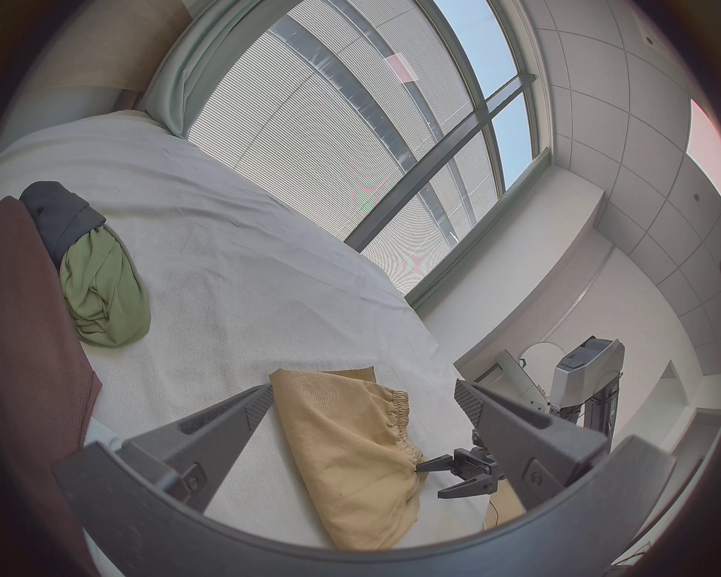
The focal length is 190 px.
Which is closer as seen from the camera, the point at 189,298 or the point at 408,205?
the point at 189,298

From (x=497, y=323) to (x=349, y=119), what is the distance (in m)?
2.083

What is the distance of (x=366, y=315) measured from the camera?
2.097ft

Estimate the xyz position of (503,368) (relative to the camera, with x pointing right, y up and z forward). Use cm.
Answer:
(159.9, -89.0, 177.8)

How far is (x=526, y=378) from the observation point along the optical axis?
5.209 feet

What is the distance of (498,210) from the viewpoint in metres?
1.727

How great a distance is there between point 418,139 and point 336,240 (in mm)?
996

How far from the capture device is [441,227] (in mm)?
1793

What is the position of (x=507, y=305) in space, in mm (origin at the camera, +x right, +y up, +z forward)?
(1451, -162, 1630)

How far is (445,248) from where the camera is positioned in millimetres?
2020

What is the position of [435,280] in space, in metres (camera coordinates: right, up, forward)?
(0.819, 0.090, 2.033)

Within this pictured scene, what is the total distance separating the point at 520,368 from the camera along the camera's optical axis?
1.661 metres

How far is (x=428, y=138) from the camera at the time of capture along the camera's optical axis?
121.8cm

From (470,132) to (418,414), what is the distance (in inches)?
72.09

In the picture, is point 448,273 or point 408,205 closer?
point 408,205

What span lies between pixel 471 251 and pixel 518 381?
5.082 ft

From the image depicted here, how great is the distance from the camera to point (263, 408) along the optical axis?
0.079m

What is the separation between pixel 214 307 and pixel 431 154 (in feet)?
5.494

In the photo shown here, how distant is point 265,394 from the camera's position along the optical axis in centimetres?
8.2

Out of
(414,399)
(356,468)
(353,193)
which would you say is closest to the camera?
(356,468)

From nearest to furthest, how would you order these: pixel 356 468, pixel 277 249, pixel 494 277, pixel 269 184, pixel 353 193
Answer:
1. pixel 356 468
2. pixel 277 249
3. pixel 269 184
4. pixel 353 193
5. pixel 494 277

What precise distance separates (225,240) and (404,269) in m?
1.761

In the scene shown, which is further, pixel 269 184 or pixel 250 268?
pixel 269 184
